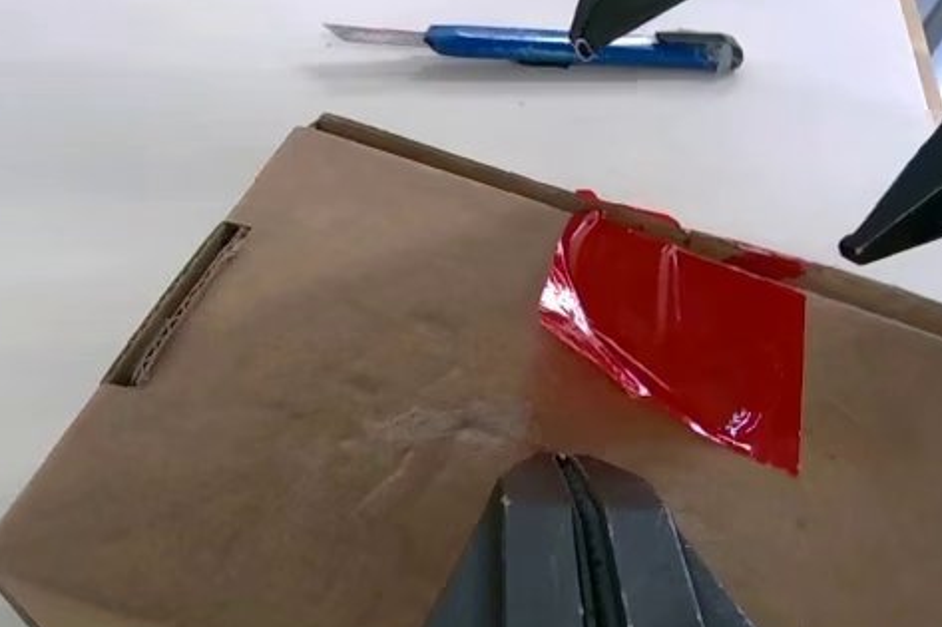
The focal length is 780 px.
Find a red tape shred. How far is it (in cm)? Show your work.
Pixel: (694, 333)
Edge pixels: (541, 293), (803, 370)
Span in the image = √((803 - 541)² + (370 - 293)²) = 273 px
Real span ≈ 4.3 cm
Depth = focal length × real span / span in the image = 780 × 4.3 / 273 = 12.3 cm
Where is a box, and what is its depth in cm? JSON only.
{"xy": [228, 548], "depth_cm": 9.3}
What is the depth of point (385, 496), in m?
0.101
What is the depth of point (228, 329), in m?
0.112
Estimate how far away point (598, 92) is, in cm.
24.9
